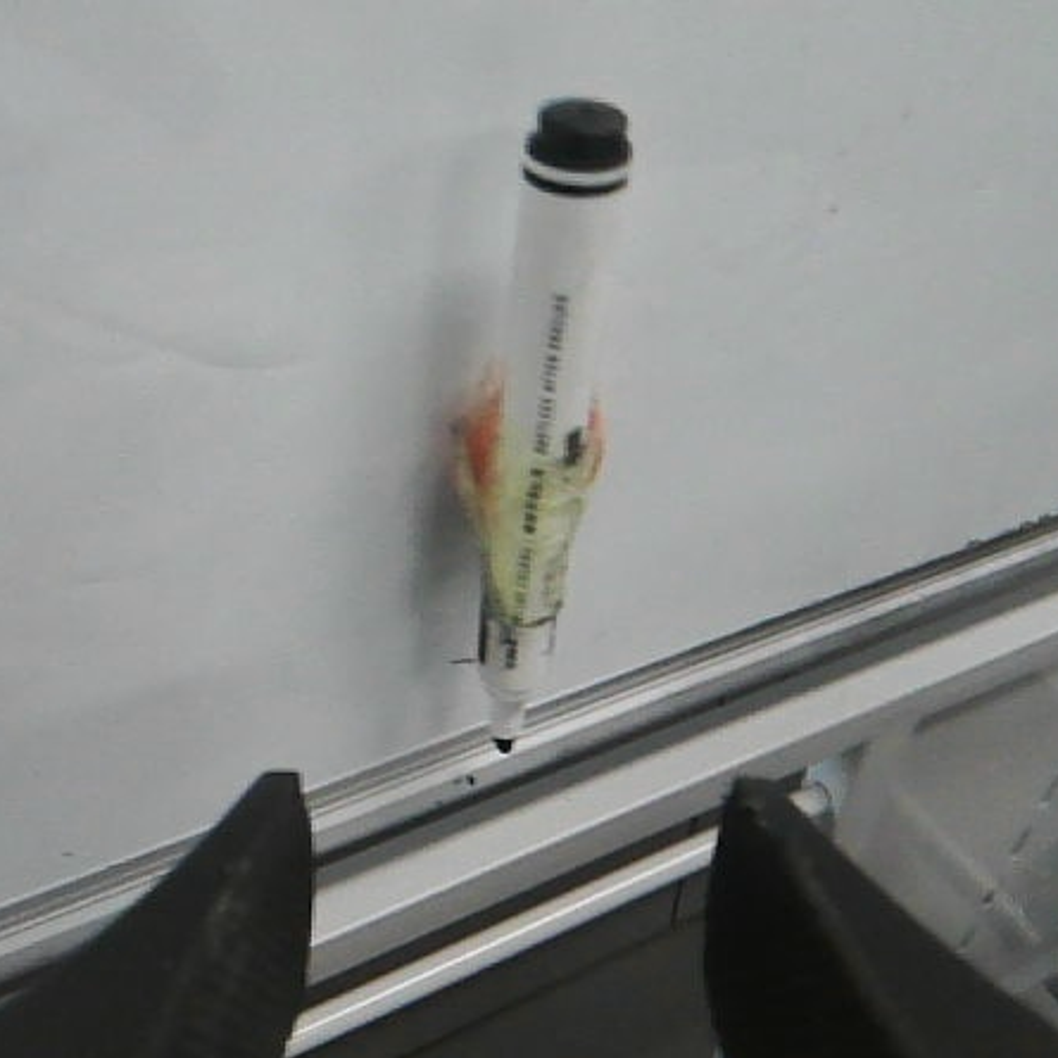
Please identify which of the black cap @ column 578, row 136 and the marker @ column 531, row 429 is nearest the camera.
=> the black cap
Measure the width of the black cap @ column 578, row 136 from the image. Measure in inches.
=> 0.5 inches
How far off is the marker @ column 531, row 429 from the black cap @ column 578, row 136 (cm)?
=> 4.7 centimeters
